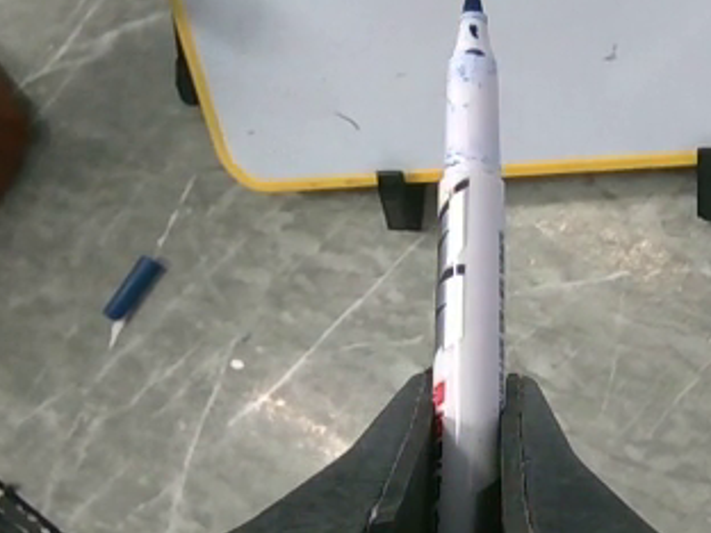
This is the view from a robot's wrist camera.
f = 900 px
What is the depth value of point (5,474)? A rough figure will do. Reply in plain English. Point (5,474) appears at a camera distance of 56 centimeters.
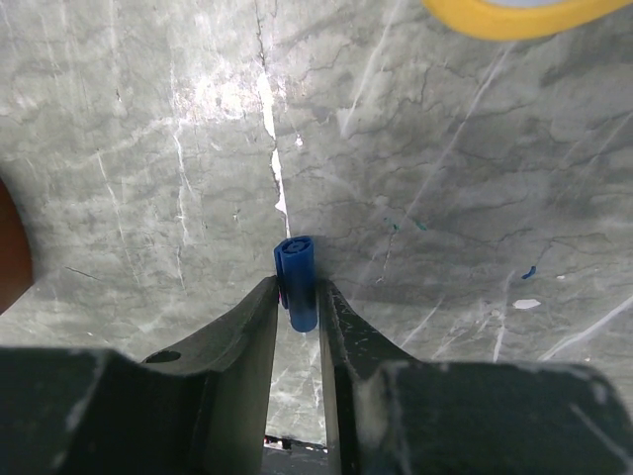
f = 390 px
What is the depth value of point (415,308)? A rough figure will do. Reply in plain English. Point (415,308) appears at a camera distance of 15 centimeters.
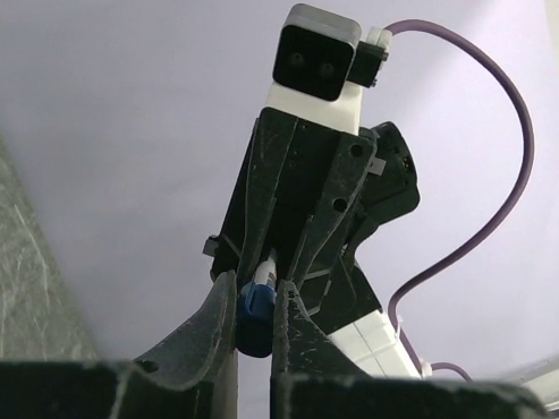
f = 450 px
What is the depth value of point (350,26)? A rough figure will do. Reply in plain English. Point (350,26) appears at a camera distance of 24 centimeters.
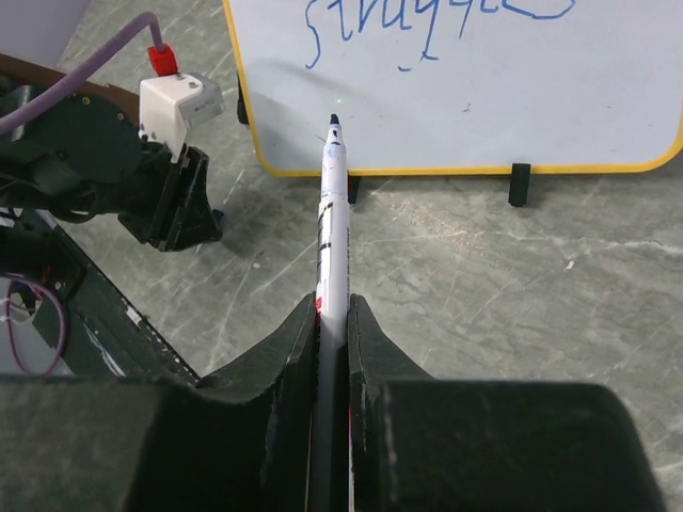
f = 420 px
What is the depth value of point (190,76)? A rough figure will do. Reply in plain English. Point (190,76) appears at a camera distance of 34 centimeters.
